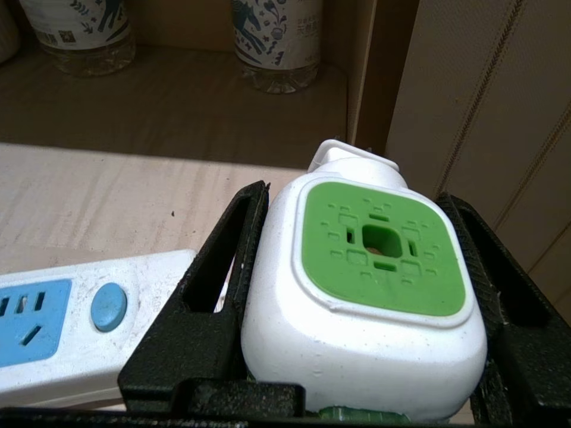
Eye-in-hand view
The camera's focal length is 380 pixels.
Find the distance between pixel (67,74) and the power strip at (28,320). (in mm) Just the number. 263
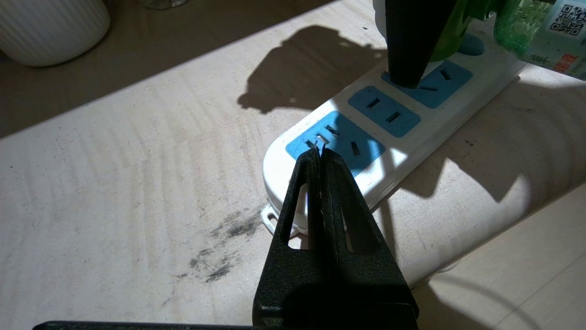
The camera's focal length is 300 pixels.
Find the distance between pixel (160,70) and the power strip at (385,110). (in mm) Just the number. 197
